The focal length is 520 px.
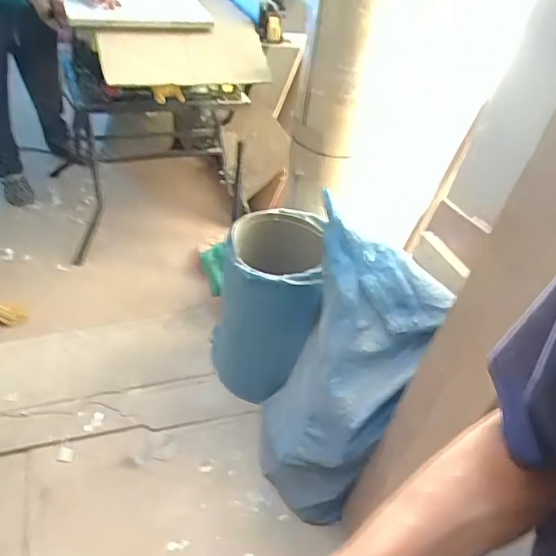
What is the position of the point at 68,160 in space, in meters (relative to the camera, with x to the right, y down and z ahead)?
(-0.877, -0.492, 2.192)

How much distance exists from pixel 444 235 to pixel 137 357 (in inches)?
39.74

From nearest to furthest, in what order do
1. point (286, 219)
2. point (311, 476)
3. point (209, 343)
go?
point (311, 476), point (286, 219), point (209, 343)

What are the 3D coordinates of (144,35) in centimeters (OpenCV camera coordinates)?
(-32.1, -58.4, 126.6)

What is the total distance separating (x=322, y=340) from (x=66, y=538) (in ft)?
2.609

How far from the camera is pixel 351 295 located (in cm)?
117.8

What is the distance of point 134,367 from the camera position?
65.11 inches

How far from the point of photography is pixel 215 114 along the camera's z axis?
1.807 metres

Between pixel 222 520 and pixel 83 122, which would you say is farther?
pixel 83 122

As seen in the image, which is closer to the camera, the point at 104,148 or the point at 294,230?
the point at 294,230

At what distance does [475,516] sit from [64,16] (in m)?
1.485

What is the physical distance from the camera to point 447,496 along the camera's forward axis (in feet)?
1.150

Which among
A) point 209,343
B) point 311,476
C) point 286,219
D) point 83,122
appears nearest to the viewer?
point 311,476

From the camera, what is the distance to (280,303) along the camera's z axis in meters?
1.349

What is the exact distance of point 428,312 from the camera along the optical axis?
1107mm

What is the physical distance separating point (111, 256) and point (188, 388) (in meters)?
0.577

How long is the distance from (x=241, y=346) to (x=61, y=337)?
2.054ft

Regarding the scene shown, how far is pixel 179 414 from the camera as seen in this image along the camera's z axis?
5.250 feet

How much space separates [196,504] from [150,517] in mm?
120

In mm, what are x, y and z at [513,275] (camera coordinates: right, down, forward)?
(356, -3, 794)

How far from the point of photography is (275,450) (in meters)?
1.318

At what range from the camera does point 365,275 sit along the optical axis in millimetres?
1187
